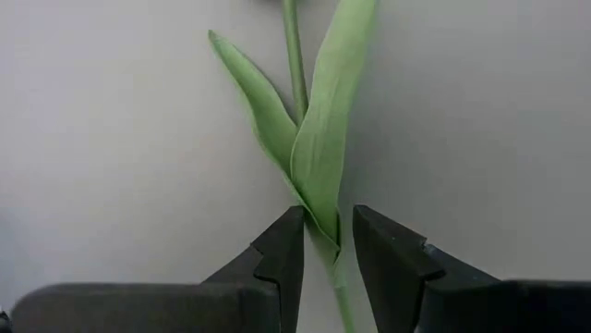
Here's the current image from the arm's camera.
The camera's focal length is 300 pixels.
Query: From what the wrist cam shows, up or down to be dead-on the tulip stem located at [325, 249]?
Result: Direction: down.
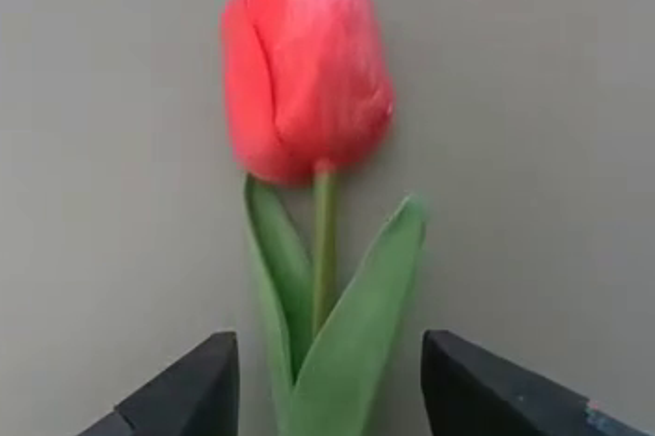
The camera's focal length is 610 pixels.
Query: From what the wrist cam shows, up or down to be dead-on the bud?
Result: Direction: up.
